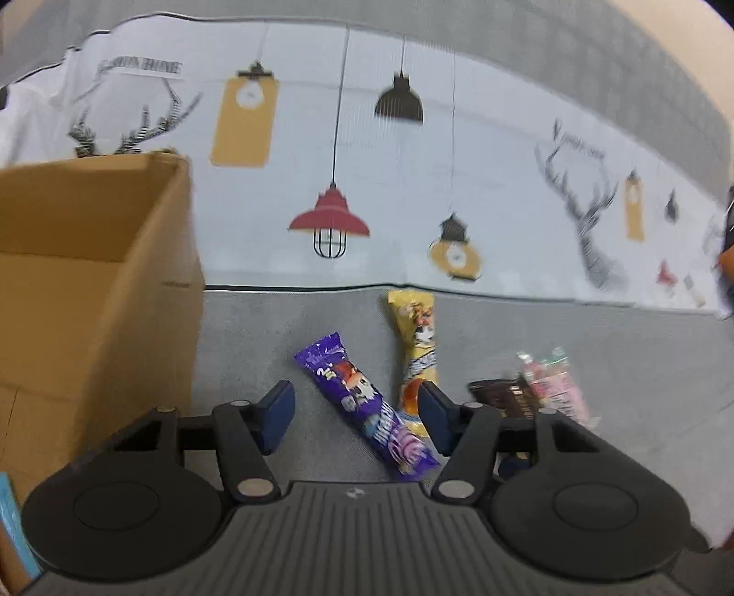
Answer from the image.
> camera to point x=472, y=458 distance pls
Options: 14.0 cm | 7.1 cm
7.1 cm
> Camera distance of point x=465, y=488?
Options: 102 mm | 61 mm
61 mm
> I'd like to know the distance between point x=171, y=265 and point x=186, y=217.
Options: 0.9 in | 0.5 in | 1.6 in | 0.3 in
1.6 in
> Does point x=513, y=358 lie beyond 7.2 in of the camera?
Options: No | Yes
Yes
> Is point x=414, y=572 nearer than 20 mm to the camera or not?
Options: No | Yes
No
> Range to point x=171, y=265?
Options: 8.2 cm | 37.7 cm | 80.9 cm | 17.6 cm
17.6 cm
